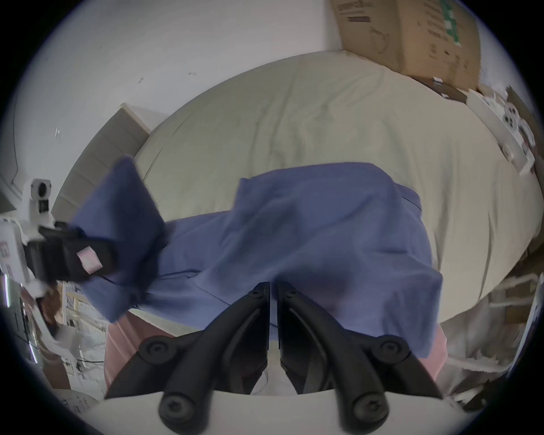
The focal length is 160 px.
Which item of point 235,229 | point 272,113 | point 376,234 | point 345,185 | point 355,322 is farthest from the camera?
point 272,113

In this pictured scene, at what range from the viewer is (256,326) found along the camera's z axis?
6.9cm

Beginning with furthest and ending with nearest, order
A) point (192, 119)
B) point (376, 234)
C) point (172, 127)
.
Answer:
point (172, 127)
point (192, 119)
point (376, 234)

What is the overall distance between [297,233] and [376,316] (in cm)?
11.6

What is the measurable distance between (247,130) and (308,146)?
0.501 feet

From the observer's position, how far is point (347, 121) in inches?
8.74

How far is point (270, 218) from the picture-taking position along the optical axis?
0.567ft

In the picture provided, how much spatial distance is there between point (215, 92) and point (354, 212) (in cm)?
85.8

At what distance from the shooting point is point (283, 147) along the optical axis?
0.239 m

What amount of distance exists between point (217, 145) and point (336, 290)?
1.123ft

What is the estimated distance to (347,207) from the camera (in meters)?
0.155

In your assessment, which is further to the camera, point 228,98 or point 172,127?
point 172,127

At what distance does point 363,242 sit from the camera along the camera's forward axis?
13.8 cm

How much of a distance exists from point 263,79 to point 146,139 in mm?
1038

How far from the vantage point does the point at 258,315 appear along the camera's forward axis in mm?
72

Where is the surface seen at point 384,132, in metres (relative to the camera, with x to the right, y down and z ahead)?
(0.176, -0.134, 0.189)

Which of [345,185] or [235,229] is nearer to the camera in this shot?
[345,185]

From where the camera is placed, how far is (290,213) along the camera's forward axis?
0.169 metres

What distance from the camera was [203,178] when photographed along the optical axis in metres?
0.279

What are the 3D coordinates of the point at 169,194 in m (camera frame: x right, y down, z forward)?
(-0.224, -0.050, 0.306)

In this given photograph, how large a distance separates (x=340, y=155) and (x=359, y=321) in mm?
200

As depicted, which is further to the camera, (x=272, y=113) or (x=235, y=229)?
(x=272, y=113)

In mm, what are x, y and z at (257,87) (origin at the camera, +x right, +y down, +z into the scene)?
(-51, -447, 432)
